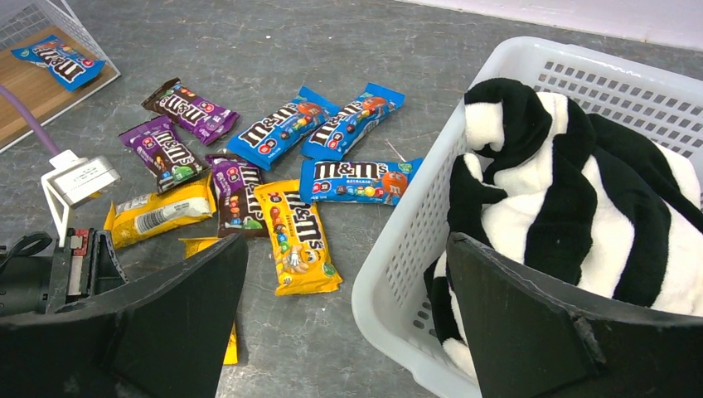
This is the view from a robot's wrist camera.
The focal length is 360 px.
fingertip plane to the white basket at (645, 97) = 222 mm.
measured depth of the yellow candy bag at (306, 271) = 329 mm.
the yellow candy bag at (306, 271) left or right of hand = Left.
